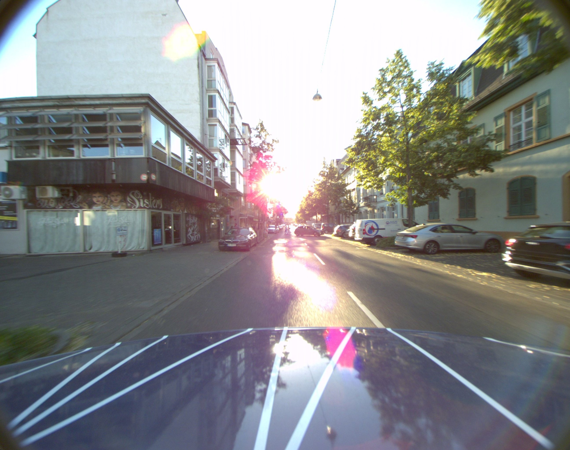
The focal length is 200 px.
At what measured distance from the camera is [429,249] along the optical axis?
9413 millimetres

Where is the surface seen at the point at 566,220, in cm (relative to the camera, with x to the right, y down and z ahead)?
(1251, -32, 894)

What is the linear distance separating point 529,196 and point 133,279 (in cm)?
1807

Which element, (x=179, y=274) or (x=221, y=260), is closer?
(x=179, y=274)

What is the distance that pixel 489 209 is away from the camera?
12359 mm

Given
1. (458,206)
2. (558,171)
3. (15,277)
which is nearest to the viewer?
(15,277)

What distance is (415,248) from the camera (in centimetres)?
946

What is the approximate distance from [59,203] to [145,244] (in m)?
4.24

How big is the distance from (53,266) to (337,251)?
42.3 feet

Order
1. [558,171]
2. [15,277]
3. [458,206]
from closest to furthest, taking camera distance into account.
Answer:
[15,277], [558,171], [458,206]

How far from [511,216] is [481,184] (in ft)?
8.81

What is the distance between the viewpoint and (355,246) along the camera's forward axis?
1515 centimetres

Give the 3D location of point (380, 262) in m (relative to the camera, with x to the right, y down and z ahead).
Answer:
(4.11, 1.54, 8.67)

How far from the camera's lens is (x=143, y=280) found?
618cm

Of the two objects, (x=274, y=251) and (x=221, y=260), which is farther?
(x=274, y=251)

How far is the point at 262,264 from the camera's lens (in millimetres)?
8701

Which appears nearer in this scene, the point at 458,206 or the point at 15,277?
the point at 15,277

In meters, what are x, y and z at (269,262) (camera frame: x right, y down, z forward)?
(-0.78, 1.61, 9.15)

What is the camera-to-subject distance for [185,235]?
14245 millimetres

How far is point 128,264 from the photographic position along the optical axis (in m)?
8.45

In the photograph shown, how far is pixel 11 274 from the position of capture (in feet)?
21.3

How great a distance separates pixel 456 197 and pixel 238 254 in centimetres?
1608

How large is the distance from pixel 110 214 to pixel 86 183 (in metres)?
1.87
